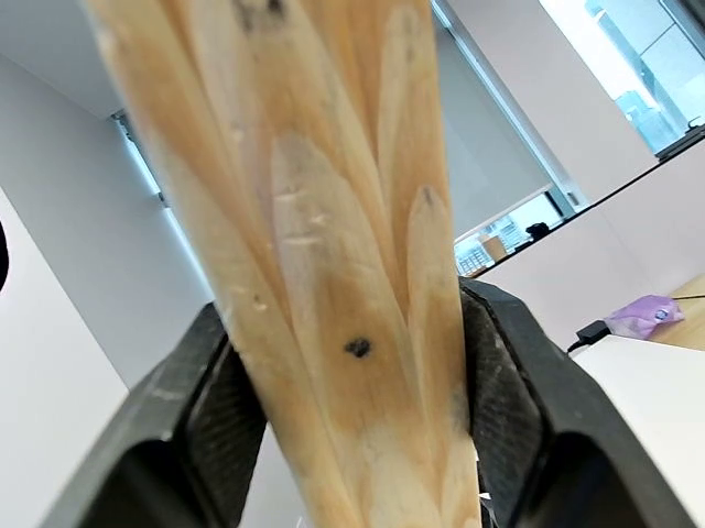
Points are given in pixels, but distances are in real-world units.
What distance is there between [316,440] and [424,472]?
0.99 inches

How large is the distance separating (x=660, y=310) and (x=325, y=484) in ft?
3.425

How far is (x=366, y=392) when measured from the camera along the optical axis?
66 mm

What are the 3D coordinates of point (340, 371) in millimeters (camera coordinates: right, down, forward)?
(-3, 18, 64)

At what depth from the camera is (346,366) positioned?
0.210 ft

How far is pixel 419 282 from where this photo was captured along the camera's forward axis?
62 millimetres

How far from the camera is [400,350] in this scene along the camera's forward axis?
6.4cm

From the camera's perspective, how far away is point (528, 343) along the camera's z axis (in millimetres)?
59

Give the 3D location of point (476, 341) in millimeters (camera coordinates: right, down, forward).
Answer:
(24, 13, 67)

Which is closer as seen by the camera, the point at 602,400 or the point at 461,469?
the point at 602,400

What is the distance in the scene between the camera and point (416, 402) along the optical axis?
0.068 metres

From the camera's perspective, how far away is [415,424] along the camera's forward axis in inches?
2.71

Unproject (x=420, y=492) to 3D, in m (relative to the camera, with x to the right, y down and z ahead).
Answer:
(0.014, 0.048, 0.075)

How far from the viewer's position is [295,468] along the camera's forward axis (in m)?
0.072

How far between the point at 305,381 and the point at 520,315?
44 mm

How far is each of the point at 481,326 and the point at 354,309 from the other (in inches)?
1.03

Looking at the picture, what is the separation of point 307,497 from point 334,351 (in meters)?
0.039

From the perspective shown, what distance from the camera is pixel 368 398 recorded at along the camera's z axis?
0.066 m

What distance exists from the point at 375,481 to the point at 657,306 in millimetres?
1049
